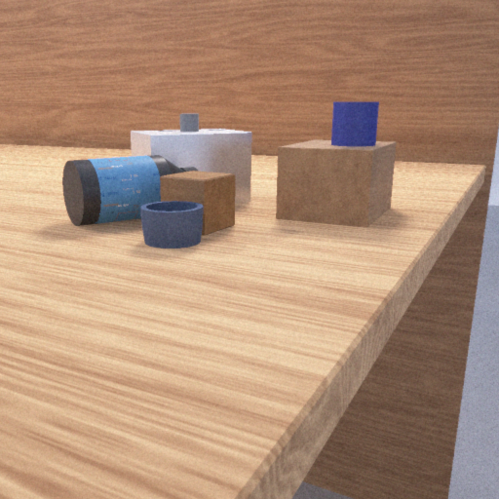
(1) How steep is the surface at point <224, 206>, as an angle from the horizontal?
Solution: 90°
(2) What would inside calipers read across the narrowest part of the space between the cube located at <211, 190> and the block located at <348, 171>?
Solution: 4.8 cm
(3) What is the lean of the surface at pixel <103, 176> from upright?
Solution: 33°
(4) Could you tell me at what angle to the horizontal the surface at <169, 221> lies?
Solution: 88°
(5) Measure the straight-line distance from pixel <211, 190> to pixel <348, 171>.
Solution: 11.8 cm
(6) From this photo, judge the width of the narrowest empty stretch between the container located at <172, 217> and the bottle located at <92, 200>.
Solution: 4.5 cm
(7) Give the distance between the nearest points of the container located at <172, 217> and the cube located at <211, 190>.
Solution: 0.5 cm
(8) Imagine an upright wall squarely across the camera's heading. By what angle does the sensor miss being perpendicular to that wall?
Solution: 75°
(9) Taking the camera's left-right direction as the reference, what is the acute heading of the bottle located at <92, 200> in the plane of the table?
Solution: 35°
